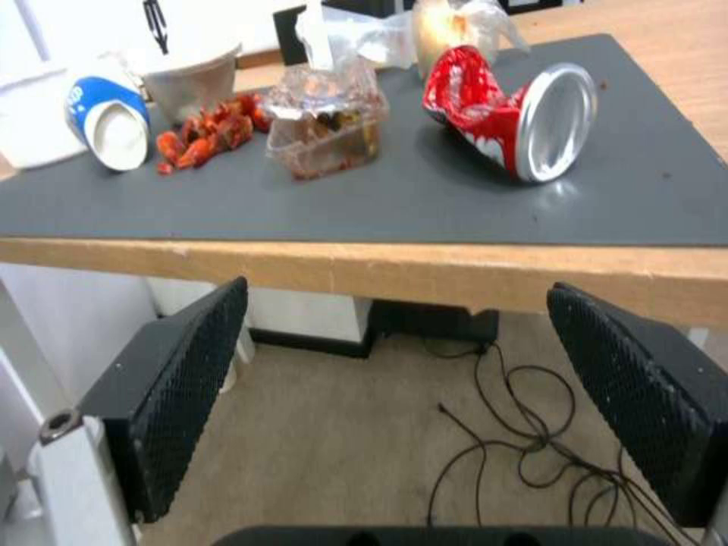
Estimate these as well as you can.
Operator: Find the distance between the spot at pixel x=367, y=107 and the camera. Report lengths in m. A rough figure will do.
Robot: Approx. 0.27 meters.
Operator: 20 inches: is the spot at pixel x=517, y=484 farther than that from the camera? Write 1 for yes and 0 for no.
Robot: 1
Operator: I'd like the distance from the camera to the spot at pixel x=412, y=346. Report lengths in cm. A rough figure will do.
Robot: Approx. 121 centimeters.
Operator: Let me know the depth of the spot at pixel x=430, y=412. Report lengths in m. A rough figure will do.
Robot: Approx. 1.03 meters.
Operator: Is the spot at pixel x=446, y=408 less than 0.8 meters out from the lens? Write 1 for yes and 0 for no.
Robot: 0
